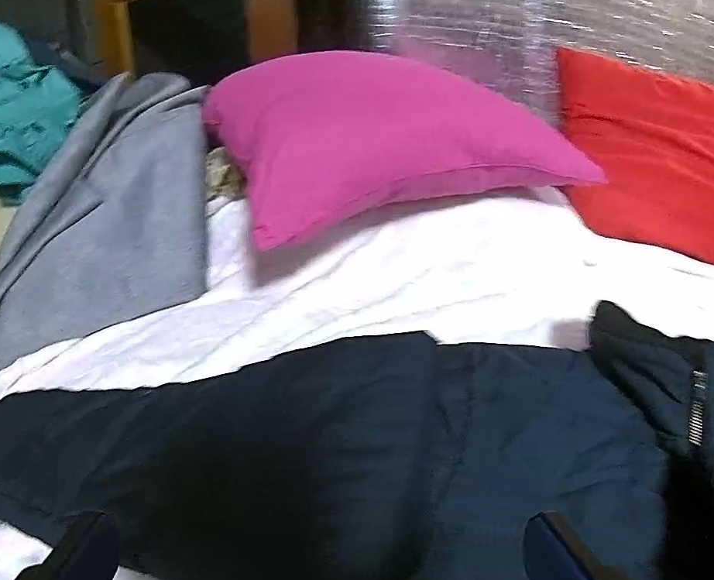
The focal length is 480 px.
depth from camera for point column 204, row 269
Reply in plain English. -> 19.8 inches, roughly.
How far does point column 360, row 296 lie from the point of view of this shot? Reply in plain English. -> It's about 18.3 inches away.
Which has the lower depth value, point column 260, row 127 or point column 22, row 441? Reply in plain English. -> It looks like point column 22, row 441 is nearer.
Tell me how far into the scene point column 498, row 137 sits, measured from the camera. Reply in plain English. -> I'd estimate 18.8 inches.
Camera-to-point column 550, row 358 range? Reply in plain English. -> About 13.3 inches from the camera.
does point column 666, row 262 sit further than 40 inches away from the lens -> no
